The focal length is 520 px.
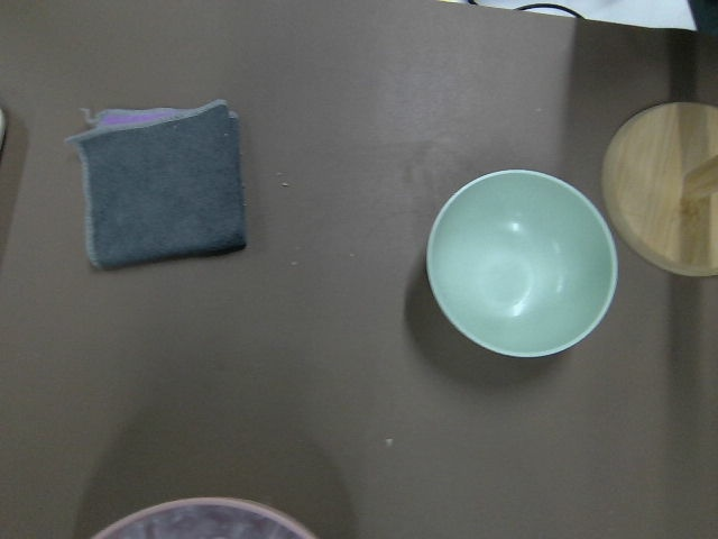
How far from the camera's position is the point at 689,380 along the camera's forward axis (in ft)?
1.331

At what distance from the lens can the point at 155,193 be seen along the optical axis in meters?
0.416

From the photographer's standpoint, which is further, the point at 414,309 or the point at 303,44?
the point at 303,44

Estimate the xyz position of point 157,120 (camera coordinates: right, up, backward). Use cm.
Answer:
(-16.7, 12.1, -42.7)

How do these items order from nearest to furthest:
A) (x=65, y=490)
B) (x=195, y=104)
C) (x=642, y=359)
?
1. (x=65, y=490)
2. (x=642, y=359)
3. (x=195, y=104)

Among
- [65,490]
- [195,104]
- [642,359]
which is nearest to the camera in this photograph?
[65,490]

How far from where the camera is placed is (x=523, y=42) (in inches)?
18.16

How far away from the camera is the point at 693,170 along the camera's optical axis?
416mm

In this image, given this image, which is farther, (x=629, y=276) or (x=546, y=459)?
(x=629, y=276)

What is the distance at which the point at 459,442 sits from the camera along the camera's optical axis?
1.285ft

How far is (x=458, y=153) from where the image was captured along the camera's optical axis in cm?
43.8

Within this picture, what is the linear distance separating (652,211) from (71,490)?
497 millimetres

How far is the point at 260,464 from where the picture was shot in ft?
1.264

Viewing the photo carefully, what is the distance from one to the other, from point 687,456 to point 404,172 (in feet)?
1.020

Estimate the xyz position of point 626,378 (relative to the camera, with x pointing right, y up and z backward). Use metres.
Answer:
(0.208, -0.087, -0.404)

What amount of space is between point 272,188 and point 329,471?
22.7cm

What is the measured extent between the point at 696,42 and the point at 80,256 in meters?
0.564

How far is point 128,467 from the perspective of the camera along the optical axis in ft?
1.255

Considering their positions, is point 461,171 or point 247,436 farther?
point 461,171

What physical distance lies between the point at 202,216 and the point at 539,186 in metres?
0.259

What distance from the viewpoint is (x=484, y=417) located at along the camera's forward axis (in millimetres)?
396

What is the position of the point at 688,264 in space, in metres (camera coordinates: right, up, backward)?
(0.262, 0.003, -0.414)

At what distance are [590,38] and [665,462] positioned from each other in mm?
360
